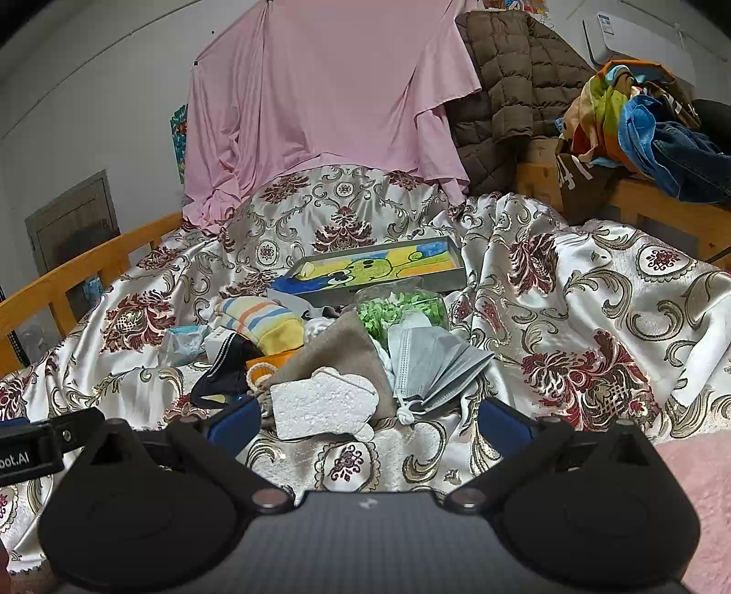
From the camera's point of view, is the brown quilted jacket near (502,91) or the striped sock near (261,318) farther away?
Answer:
The brown quilted jacket
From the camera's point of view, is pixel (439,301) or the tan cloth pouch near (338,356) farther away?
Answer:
Pixel (439,301)
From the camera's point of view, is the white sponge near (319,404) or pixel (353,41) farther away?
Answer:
Pixel (353,41)
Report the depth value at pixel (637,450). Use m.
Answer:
0.062 m
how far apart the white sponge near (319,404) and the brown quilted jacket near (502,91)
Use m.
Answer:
0.899 m
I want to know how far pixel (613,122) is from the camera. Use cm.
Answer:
35.5 cm
